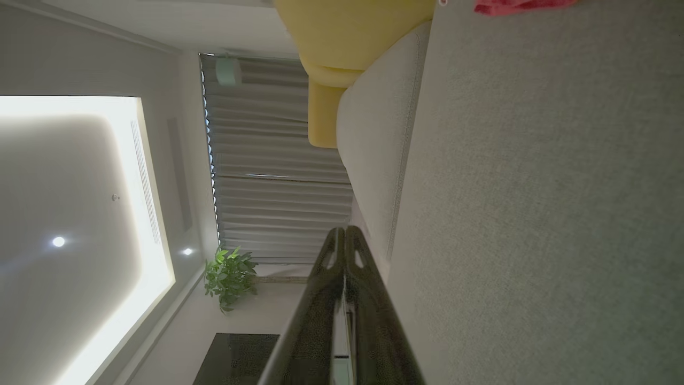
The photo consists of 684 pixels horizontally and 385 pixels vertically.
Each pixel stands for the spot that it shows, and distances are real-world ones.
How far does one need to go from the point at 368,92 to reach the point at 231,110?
3115mm

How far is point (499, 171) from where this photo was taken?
179mm

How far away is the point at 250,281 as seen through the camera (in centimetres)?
361.2

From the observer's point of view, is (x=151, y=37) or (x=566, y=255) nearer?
(x=566, y=255)

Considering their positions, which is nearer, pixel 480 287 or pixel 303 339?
pixel 303 339

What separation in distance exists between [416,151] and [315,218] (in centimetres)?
373.0

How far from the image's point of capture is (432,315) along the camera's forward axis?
262 millimetres

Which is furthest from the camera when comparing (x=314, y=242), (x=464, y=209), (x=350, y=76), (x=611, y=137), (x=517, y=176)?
(x=314, y=242)

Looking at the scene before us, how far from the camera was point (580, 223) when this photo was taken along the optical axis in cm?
12.4

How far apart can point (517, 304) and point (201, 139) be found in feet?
12.682

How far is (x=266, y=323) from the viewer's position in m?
3.060

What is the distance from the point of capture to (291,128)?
3547mm

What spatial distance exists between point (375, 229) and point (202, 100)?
3.406 m

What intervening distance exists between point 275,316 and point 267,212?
4.953ft

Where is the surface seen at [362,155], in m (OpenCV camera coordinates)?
(0.066, -0.192, 0.862)

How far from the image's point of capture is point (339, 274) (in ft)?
0.258

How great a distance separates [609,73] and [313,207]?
3.915m

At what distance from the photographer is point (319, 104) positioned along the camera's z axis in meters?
2.639

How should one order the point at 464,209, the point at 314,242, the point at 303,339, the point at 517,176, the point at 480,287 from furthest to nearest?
1. the point at 314,242
2. the point at 464,209
3. the point at 480,287
4. the point at 517,176
5. the point at 303,339

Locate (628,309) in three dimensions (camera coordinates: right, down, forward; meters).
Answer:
(0.118, 0.039, 0.103)

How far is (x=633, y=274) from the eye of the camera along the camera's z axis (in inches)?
4.00

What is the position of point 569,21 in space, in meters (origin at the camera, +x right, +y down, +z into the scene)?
(0.120, -0.102, 0.131)
